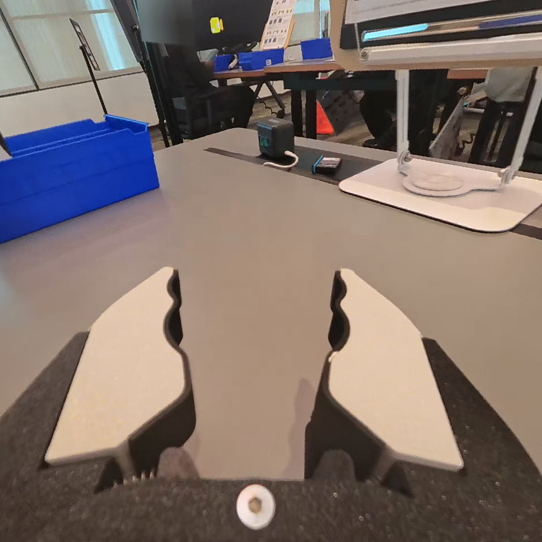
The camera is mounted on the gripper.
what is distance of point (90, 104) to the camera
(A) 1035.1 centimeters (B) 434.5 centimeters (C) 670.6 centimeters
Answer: B
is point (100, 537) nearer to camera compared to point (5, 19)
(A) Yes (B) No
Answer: A
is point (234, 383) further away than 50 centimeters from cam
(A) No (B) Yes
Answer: A
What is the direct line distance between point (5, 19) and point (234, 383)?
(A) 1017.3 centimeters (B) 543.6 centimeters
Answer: B
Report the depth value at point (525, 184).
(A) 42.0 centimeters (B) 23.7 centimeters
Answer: A
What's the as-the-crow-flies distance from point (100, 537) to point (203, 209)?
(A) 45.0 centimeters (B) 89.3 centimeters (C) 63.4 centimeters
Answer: A
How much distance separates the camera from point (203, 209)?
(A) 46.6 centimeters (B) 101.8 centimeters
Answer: A
